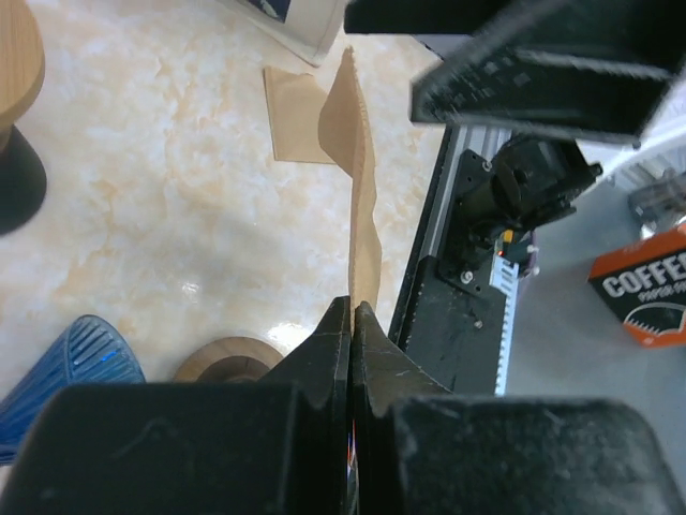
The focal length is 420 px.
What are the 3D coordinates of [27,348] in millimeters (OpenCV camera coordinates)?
(-213, 60, 275)

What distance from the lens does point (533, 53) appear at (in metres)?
0.128

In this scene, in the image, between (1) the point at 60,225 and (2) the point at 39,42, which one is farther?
(1) the point at 60,225

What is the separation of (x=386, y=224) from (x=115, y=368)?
28.6cm

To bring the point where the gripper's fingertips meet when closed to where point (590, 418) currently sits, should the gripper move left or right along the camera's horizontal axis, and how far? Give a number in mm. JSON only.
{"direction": "right", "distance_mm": 18}

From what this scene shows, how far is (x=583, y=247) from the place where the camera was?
0.599m

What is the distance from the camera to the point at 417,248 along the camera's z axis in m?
0.463

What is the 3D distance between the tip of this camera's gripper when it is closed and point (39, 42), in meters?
0.206

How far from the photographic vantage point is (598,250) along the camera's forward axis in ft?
2.010

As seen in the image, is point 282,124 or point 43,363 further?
point 282,124

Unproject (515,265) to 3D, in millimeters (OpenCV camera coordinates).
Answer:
(208, 9, 522)

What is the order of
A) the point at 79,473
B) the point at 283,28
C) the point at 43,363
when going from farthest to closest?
the point at 283,28, the point at 43,363, the point at 79,473

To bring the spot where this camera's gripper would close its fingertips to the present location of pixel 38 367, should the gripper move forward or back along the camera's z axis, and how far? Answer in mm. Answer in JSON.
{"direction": "forward", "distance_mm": 80}

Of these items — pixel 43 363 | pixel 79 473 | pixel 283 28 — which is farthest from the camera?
pixel 283 28

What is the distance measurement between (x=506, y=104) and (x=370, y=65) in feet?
1.437

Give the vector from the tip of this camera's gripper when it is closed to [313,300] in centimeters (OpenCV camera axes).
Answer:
(-3.3, 2.0, 23.5)

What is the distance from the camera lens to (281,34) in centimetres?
47.2

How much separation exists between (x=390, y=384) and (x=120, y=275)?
0.301 m

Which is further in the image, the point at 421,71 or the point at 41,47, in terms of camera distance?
the point at 421,71

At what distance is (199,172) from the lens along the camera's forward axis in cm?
37.5

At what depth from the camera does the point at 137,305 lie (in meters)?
0.315

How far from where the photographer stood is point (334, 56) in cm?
50.7

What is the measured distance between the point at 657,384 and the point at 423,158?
0.447 meters

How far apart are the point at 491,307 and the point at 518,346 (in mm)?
55

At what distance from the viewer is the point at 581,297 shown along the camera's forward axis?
55.7 cm

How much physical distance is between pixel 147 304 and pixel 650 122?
1.056 ft

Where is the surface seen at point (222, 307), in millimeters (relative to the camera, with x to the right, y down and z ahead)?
(-103, 40, 343)
